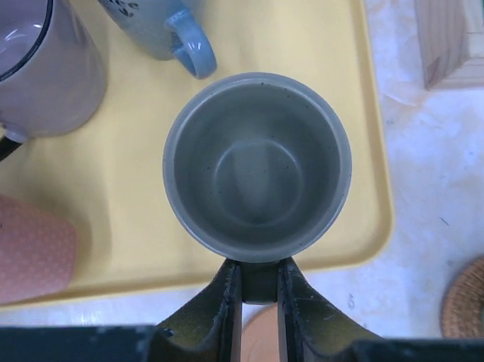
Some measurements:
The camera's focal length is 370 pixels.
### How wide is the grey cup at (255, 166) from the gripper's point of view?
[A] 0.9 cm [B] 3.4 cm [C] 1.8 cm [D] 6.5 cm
[D]

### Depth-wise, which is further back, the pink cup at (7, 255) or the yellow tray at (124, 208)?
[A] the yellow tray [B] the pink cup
[A]

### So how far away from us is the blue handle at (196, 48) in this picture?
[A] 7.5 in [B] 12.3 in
[A]

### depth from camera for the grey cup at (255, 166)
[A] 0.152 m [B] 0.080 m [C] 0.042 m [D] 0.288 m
[A]

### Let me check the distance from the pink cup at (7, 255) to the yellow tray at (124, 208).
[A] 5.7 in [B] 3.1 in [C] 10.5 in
[B]

